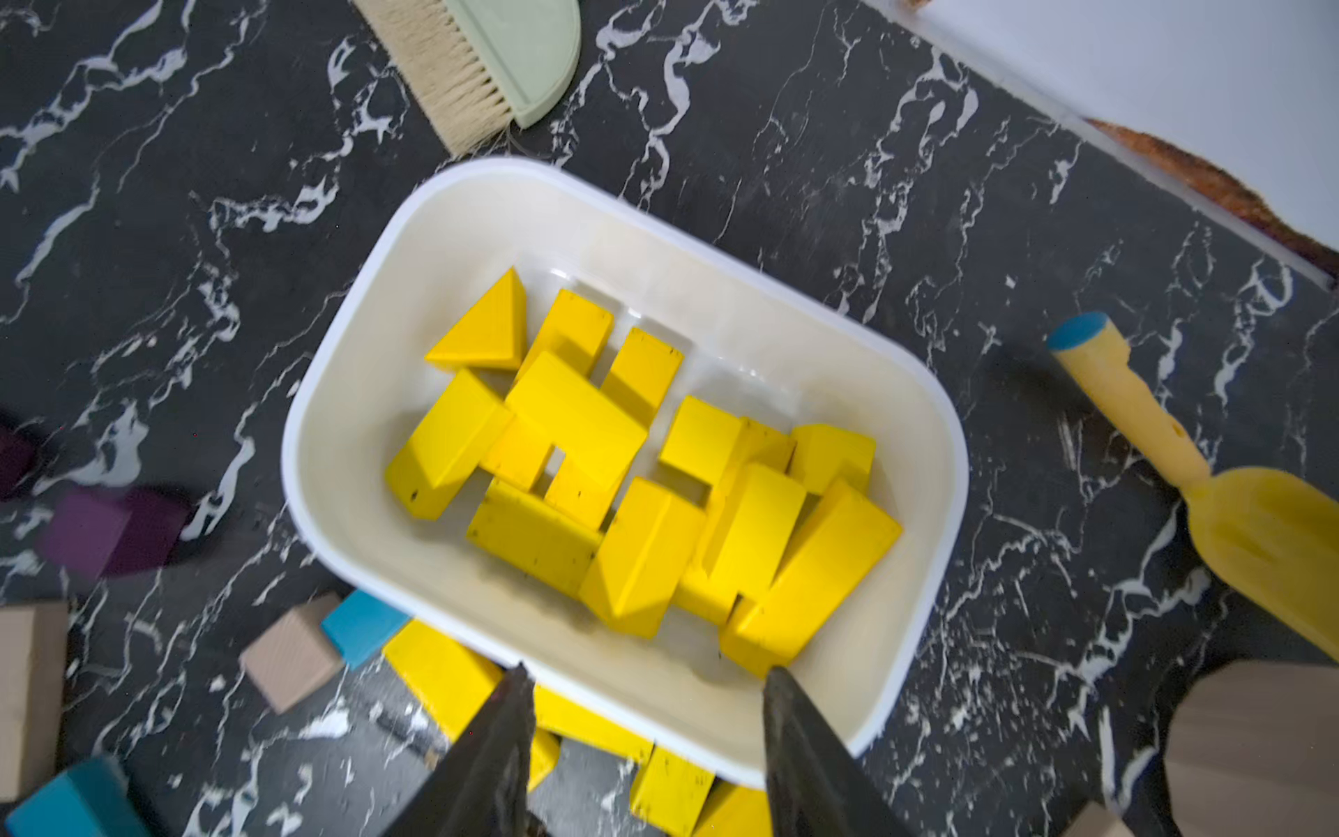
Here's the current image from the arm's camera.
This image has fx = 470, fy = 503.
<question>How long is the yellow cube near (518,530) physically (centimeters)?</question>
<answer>around 5.7 cm</answer>
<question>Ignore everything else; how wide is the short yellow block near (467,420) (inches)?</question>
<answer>around 1.2 in</answer>
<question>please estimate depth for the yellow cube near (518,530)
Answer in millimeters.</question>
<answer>around 219 mm</answer>
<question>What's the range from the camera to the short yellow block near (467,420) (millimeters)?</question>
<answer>around 213 mm</answer>
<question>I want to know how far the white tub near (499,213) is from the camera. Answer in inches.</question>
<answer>around 7.7 in</answer>
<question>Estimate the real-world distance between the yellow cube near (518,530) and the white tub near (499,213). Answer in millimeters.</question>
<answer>around 130 mm</answer>
